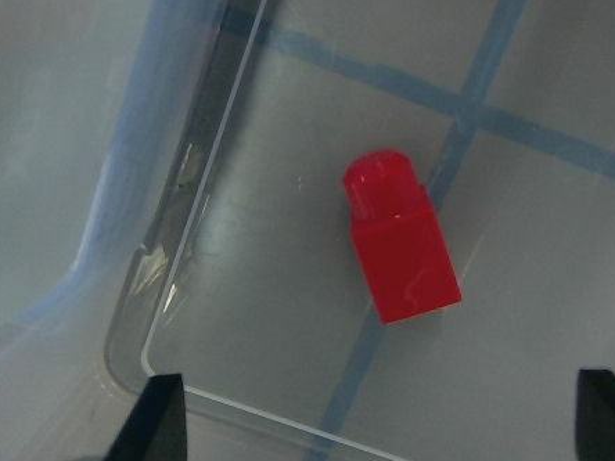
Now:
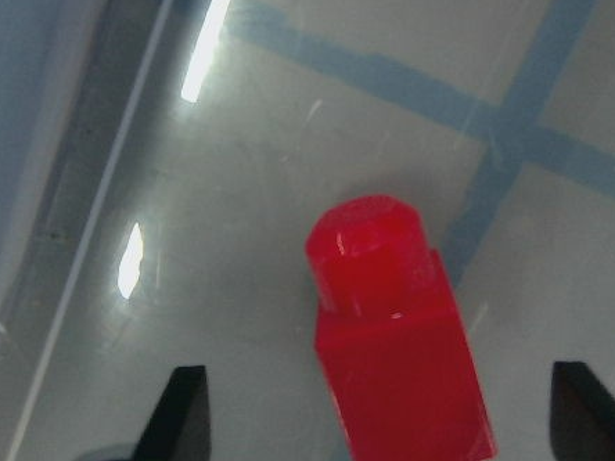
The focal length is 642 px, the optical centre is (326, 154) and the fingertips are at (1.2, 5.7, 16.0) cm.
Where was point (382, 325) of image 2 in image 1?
[388, 221]
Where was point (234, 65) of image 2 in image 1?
[294, 74]
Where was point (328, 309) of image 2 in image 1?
[356, 216]
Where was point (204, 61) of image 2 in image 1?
[275, 73]
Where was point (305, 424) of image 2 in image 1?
[343, 303]
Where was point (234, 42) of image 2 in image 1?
[294, 60]
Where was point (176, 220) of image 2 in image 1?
[259, 173]
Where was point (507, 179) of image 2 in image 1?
[467, 140]
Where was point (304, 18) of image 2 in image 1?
[336, 43]
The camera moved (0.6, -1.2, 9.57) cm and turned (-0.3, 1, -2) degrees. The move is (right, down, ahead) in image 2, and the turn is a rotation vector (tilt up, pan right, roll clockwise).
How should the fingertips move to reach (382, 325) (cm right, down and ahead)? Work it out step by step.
Match in image 1: (388, 221)
Lens distortion: small
Without the rotation = (388, 221) rotated by (0.3, -1, 2) degrees = (374, 219)
Parallax in y = 219 - 325 = -106 px
Pixels from centre = 219 - 154 = 65 px
Depth = (focal length · move down - pixels from centre · move ahead) / parallax = (642 · (-1.2) - 65 · 9.57) / (-106) = (-770.4 - 622.05) / (-106) = -1392.45 / (-106) = 13.1 cm
Right of the camera = (x - centre x) · depth / focal length = (382 - 326) · 13.1 / 642 = 1.1 cm
Down from the camera = (y - centre y) · depth / focal length = (325 - 154) · 13.1 / 642 = 3.5 cm
Offset = (right, down, depth) - fingertips = (1.1, 3.5, 13.1) - (1.2, 5.7, 16.0) = (-0.1, -2.2, -2.9) cm
Between the fingers? no
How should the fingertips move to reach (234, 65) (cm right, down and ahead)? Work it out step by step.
Match in image 1: (294, 74)
Lens distortion: small
Without the rotation = (294, 74) rotated by (0.3, -1, 2) degrees = (286, 69)
Parallax in x = 286 - 234 = 52 px
Pixels from centre = 286 - 326 = -40 px
Depth = (focal length · move right - pixels from centre · move ahead) / parallax = (642 · 0.6 - (-40) · 9.57) / 52 = (385.2 - (-382.8)) / 52 = 768 / 52 = 14.8 cm
Right of the camera = (x - centre x) · depth / focal length = (234 - 326) · 14.8 / 642 = -2.1 cm
Down from the camera = (y - centre y) · depth / focal length = (65 - 154) · 14.8 / 642 = -2.1 cm
Offset = (right, down, depth) - fingertips = (-2.1, -2.1, 14.8) - (1.2, 5.7, 16.0) = (-3.3, -7.8, -1.2) cm
Between the fingers? no
